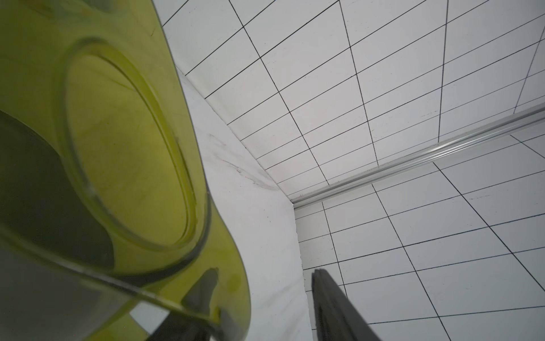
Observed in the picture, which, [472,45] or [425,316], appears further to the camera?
[425,316]

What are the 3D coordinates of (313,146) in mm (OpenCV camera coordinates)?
(137, -62, 532)

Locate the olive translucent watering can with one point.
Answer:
(118, 147)

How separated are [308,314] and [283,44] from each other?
567mm

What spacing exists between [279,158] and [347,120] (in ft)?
0.657

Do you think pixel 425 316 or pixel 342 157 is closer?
pixel 425 316

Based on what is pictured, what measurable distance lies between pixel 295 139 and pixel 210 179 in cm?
28.1

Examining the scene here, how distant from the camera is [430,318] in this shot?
396 millimetres

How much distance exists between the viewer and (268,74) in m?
0.409

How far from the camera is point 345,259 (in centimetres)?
54.3

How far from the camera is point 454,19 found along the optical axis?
34.4 centimetres

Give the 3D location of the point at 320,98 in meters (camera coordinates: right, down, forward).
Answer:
(0.130, -0.156, 0.442)

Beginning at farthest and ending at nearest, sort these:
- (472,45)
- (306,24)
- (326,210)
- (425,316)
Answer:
(326,210), (425,316), (472,45), (306,24)

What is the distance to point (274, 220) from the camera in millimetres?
490

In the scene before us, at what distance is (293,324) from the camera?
0.385 metres

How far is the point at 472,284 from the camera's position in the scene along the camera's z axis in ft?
1.275

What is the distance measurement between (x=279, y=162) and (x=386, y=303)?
41.3cm

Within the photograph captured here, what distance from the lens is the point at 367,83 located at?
16.56 inches
